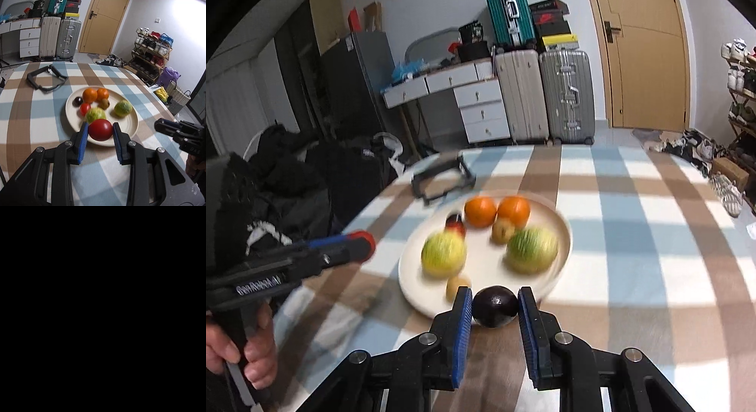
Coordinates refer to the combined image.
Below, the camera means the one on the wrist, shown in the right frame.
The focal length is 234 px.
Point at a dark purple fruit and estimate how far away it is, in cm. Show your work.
Pixel: (495, 306)
Endpoints: (495, 285), (495, 328)
Size in the image = 328 − 285 = 43 px
Real size ≈ 2.4 cm
Distance = focal length × real size / size in the image = 234 × 2.4 / 43 = 13.1 cm
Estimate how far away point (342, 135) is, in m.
1.982
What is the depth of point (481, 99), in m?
1.664
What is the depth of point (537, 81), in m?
1.473
